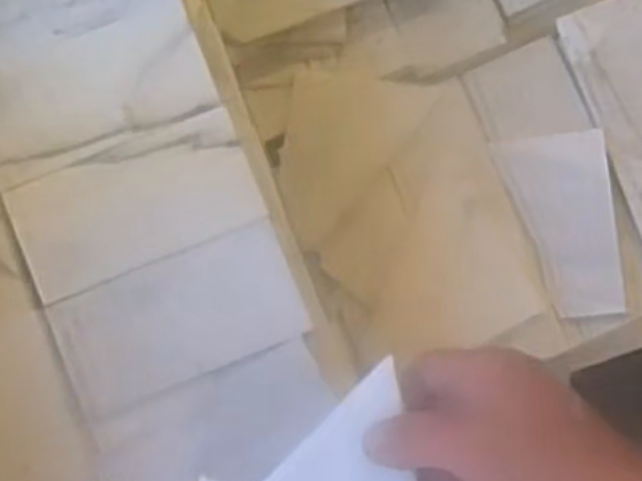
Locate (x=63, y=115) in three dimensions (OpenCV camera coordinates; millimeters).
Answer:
(-161, -78, 620)

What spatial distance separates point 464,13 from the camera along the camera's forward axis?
769 mm

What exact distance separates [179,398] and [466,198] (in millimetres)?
261

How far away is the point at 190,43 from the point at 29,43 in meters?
0.102

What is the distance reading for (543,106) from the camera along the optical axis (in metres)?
0.756

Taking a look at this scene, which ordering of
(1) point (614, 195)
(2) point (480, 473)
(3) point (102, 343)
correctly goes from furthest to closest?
1. (1) point (614, 195)
2. (3) point (102, 343)
3. (2) point (480, 473)

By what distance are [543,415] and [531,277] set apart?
0.338m

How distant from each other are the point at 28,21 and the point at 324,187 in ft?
0.855

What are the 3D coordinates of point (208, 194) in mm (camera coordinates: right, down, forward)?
(-69, -29, 609)

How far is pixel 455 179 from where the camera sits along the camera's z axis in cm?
72.3

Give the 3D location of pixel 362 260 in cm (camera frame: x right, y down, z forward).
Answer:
(3.3, 1.5, 77.3)

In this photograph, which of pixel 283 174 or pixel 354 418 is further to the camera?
pixel 283 174

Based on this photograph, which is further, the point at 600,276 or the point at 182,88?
the point at 600,276

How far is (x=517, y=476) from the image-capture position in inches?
16.13

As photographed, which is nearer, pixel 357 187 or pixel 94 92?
pixel 94 92

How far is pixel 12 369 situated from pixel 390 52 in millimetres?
371

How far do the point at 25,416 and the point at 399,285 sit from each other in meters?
0.284

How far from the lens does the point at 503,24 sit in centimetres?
77.1

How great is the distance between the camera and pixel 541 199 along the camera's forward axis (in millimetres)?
754

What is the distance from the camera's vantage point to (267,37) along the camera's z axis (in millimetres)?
769

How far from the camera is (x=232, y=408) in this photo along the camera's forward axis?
24.30 inches

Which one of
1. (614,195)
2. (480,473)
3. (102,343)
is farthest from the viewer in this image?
(614,195)

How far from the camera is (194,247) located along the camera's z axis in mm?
609
